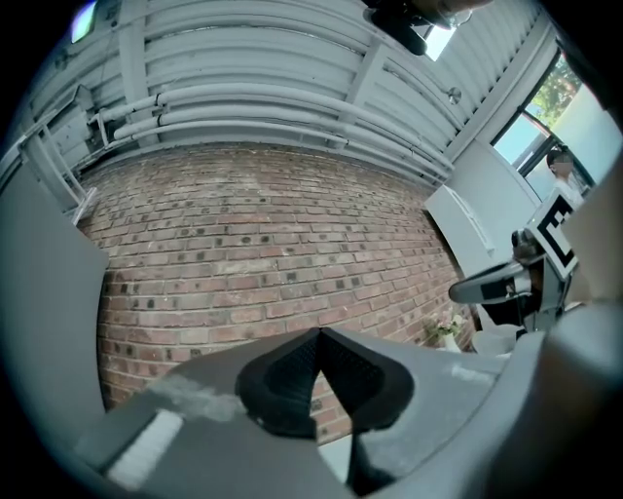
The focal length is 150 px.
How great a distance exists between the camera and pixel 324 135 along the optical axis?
40.04 inches

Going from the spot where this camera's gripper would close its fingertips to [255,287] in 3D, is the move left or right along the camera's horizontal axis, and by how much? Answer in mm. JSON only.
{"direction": "left", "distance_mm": 222}

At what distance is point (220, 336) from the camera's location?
386 mm

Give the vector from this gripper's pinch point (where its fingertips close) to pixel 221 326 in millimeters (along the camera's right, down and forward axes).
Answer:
(-313, 186, 291)

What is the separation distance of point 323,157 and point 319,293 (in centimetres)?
111.3

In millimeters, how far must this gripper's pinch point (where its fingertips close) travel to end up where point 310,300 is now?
439

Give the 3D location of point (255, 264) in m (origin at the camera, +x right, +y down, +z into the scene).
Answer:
(-0.228, 0.043, 0.535)

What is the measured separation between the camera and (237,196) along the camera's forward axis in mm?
659

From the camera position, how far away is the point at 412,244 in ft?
2.901

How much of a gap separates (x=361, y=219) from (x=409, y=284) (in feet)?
1.478

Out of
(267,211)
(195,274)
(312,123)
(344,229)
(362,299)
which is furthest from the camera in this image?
(312,123)

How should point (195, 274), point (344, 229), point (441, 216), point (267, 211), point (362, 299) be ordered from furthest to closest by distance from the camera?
point (441, 216) → point (344, 229) → point (267, 211) → point (362, 299) → point (195, 274)

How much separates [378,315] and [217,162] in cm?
124.2

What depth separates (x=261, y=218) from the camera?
63.8 cm

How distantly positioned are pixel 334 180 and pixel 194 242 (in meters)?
0.897

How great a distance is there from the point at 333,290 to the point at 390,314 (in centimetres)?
29.7

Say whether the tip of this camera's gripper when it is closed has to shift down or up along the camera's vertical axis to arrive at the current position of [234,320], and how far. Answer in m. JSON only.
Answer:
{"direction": "down", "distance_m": 0.167}

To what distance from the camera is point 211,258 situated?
49.2 cm

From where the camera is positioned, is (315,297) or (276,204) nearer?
(315,297)

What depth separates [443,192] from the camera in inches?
37.63

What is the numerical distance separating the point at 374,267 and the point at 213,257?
0.705 m

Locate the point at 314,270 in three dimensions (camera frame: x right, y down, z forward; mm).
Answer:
(-3, 70, 595)

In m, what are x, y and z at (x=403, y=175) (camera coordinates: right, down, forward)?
(1.072, -0.947, 1.522)

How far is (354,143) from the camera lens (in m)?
1.120

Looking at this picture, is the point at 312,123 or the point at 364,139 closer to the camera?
the point at 312,123

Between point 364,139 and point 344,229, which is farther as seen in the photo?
point 364,139

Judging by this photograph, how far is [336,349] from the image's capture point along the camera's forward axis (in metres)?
0.083
